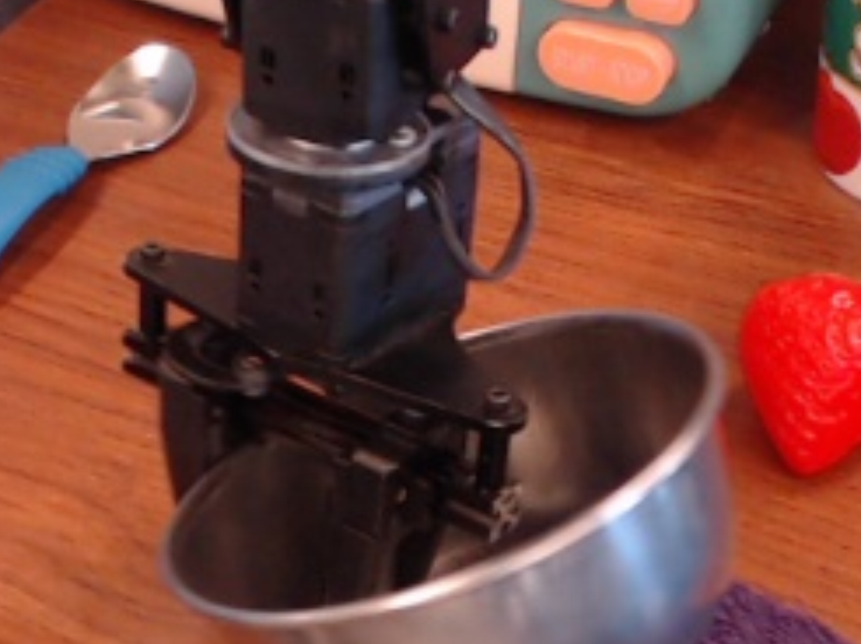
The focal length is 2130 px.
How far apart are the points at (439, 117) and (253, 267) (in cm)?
4.8
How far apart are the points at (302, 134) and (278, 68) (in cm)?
1.3
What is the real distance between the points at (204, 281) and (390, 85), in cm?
7.3
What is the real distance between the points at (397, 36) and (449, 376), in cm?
6.8
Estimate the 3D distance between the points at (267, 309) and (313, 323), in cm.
1.2
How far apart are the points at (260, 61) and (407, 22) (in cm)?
2.9
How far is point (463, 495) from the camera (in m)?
0.426
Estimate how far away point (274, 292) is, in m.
0.426
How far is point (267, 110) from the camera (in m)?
0.405
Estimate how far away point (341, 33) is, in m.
0.392
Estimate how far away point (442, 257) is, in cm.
44.1
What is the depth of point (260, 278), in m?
0.427
